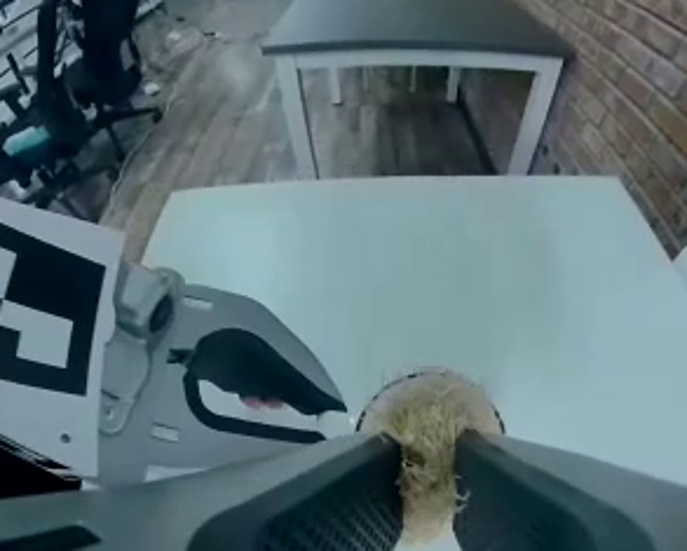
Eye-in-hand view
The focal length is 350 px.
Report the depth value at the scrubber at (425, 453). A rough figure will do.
Along the camera's viewing axis, the scrubber at (425, 453) is 10 centimeters out.
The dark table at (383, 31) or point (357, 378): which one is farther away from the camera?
As for the dark table at (383, 31) and point (357, 378), the farther away is the dark table at (383, 31).
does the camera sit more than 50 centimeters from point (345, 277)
no
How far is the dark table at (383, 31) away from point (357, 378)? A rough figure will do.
The segment joining the dark table at (383, 31) and point (357, 378) has a length of 82 centimeters.
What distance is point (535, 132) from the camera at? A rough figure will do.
From the viewpoint of this photo, point (535, 132) is 91 centimeters away.
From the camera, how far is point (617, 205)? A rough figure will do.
From where the picture was taken, point (617, 205) is about 34 centimeters away.
